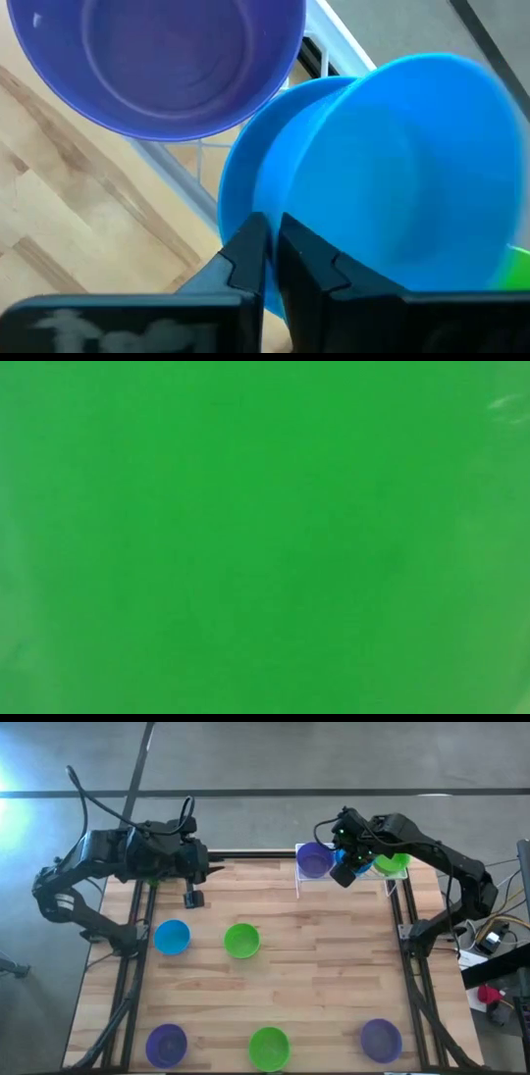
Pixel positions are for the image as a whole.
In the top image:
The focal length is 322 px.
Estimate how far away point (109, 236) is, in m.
0.312
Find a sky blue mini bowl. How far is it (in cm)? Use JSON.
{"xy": [404, 167], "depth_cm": 15.9}
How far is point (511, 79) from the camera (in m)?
1.397
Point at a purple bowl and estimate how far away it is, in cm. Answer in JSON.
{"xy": [159, 60], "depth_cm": 17.3}
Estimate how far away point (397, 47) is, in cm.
127.0
